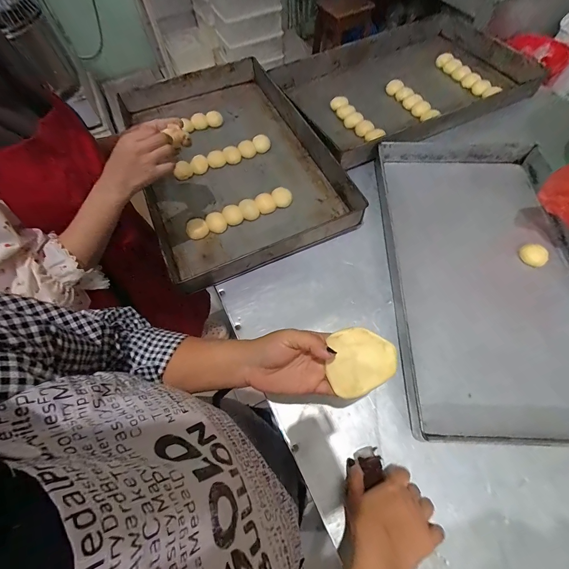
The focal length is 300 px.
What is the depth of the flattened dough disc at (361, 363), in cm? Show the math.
Edge pixels: (354, 327), (354, 399)
Actual span ≈ 8.3 cm
Span in pixels = 399 − 327 = 72 px
Distance from the camera = focal length × actual span ÷ span in pixels = 300 × 8.3 ÷ 72 = 34.6 cm
